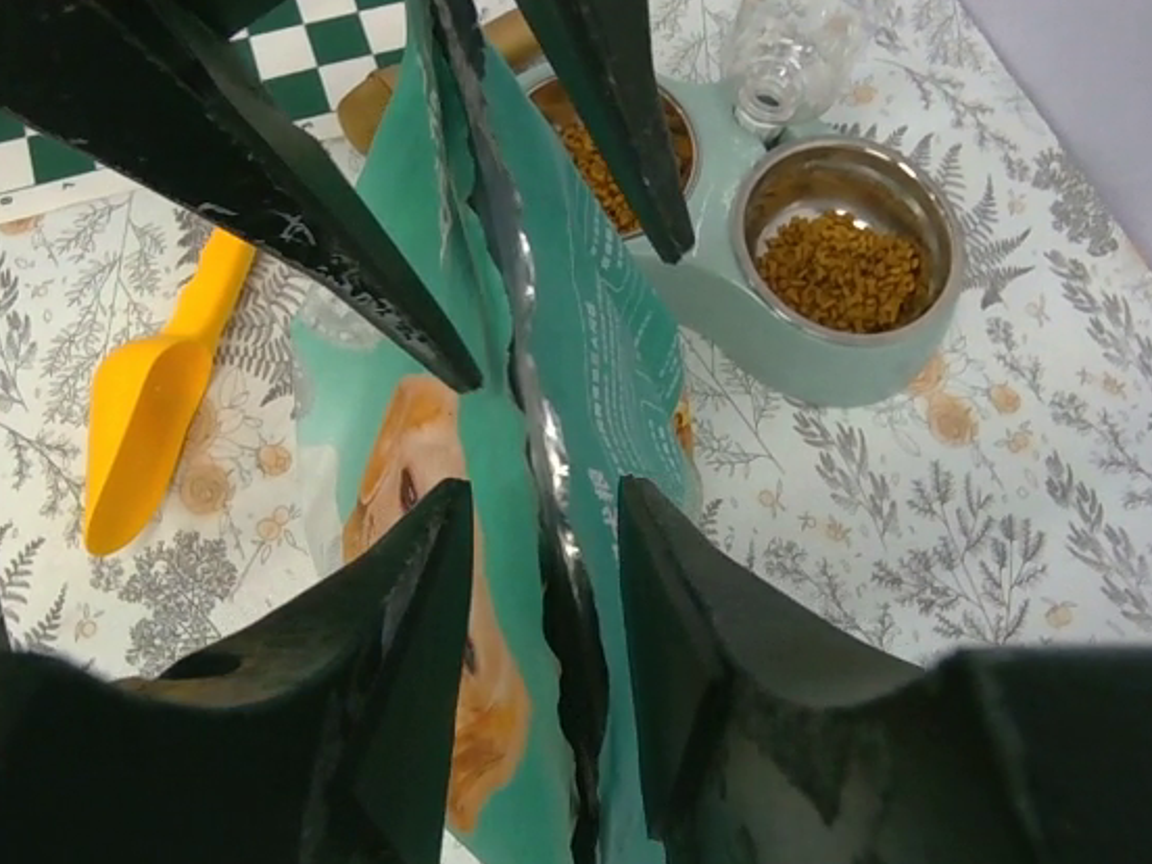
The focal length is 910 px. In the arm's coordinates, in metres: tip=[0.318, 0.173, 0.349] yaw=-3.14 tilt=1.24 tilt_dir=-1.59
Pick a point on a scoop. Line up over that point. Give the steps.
Scoop: pixel (151, 378)
Where the gripper would land: (544, 498)
Offset right in the picture: about -0.187 m
Offset up in the picture: about 0.131 m
Picture right, in the arm's axes = (cos(yaw), sin(yaw)) = (cos(-3.14), sin(-3.14)) = (-1.000, -0.002)
Picture up, in the arm's axes = (-sin(yaw), cos(yaw)) = (0.002, -1.000)
Move = offset right * picture right + offset up * picture up = -0.187 * (-1.000, -0.002) + 0.131 * (0.002, -1.000) = (0.187, -0.131) m
Goal = tip + move = (0.318, 0.173) + (0.187, -0.131) = (0.505, 0.042) m
Distance to move = sqrt(0.187^2 + (-0.131)^2) = 0.228 m
Already lined up (within 0.02 m)? 0.228 >= 0.02, so no
